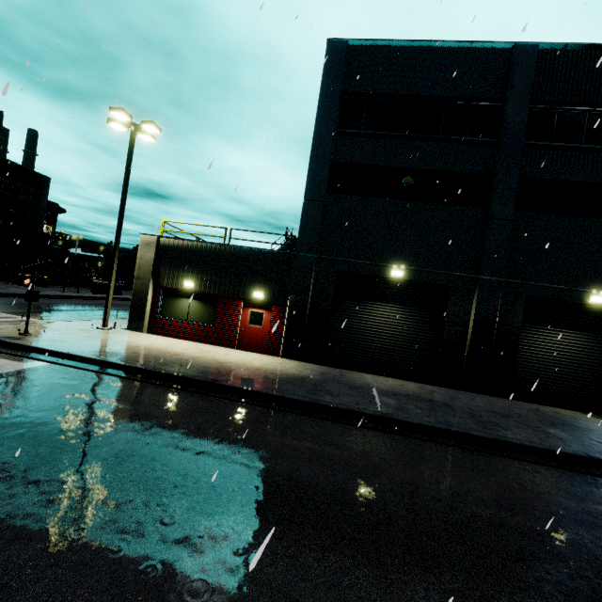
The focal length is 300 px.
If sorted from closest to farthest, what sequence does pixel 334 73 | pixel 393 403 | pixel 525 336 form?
pixel 393 403
pixel 525 336
pixel 334 73

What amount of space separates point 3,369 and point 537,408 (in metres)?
17.8

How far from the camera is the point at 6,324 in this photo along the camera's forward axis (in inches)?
488

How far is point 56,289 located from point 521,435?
45.0 meters

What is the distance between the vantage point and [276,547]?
3711 millimetres

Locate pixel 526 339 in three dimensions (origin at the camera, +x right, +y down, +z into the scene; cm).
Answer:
(972, 164, 1298)

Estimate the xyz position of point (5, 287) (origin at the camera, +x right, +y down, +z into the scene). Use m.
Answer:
(-29.30, -1.35, 29.81)

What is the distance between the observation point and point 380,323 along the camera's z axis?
1389 cm

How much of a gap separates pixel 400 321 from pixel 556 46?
518 inches

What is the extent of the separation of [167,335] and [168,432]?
9.81 meters

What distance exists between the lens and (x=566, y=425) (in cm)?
994

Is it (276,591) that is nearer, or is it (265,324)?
(276,591)

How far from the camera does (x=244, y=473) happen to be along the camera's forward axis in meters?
5.13

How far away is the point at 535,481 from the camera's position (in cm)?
640

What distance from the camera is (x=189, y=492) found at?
4.46m

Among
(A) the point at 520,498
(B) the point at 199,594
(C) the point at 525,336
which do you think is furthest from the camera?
(C) the point at 525,336

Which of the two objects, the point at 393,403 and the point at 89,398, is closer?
the point at 89,398

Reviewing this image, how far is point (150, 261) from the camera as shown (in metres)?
15.0

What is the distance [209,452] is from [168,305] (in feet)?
36.6

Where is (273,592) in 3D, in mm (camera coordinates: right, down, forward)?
(-291, 3049, 3152)

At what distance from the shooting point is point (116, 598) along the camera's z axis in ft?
9.39

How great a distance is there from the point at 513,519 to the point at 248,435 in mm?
4944

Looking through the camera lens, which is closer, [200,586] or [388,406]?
[200,586]
